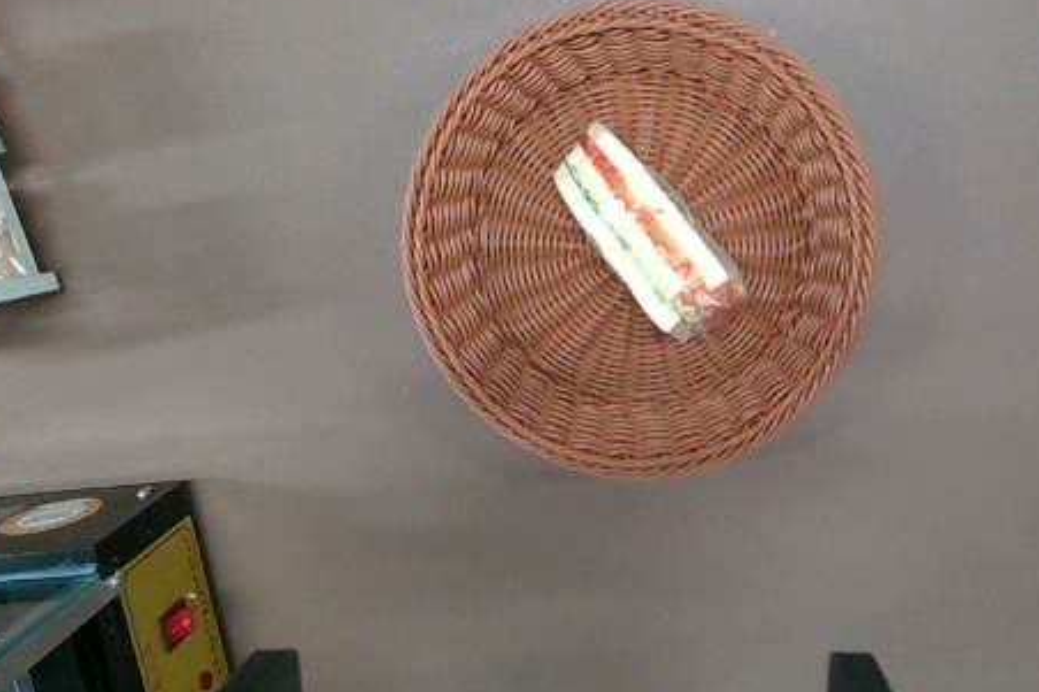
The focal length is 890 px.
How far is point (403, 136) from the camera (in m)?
0.589
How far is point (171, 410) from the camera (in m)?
0.638
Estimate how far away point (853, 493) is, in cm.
64.6
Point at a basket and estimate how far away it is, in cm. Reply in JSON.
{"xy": [536, 334], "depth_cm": 60.6}
